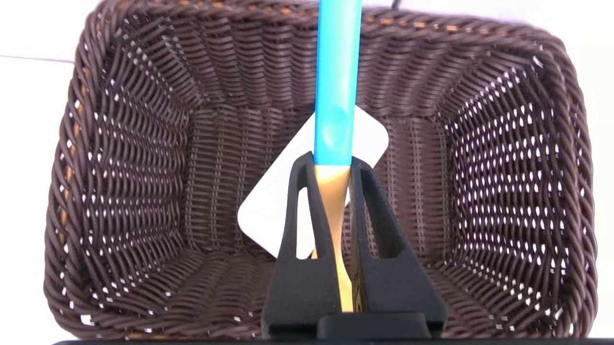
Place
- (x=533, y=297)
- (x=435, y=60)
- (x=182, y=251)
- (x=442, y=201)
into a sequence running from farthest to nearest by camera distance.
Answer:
(x=442, y=201) > (x=182, y=251) > (x=435, y=60) > (x=533, y=297)

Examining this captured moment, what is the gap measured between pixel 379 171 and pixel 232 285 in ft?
0.503

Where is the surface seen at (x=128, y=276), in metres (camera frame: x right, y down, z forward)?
(-0.110, 0.063, 0.190)

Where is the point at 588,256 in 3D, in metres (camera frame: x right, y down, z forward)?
(0.162, 0.047, 0.175)

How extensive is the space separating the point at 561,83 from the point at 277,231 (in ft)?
0.693

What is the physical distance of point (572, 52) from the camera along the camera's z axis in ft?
0.999

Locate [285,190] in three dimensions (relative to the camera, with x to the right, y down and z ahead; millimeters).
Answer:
(-16, 12, 233)

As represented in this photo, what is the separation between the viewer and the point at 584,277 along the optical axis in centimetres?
17.2

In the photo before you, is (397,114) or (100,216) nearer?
(100,216)

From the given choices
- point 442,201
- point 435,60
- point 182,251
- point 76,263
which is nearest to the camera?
point 76,263

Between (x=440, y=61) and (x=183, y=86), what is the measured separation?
7.79 inches

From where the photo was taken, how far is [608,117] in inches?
11.92

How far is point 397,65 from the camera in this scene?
0.227m

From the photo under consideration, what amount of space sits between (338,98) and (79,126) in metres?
0.151

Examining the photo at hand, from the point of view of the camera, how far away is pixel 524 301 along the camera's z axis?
7.60 inches

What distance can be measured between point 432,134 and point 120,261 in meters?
0.265

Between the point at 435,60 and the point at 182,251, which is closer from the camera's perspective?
the point at 435,60

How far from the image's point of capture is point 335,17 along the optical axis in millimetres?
103

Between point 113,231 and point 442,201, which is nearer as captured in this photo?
point 113,231

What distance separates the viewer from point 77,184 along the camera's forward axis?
0.550 ft

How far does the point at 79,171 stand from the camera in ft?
0.553

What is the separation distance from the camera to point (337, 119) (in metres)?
0.115

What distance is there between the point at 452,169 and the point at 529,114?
0.258 ft
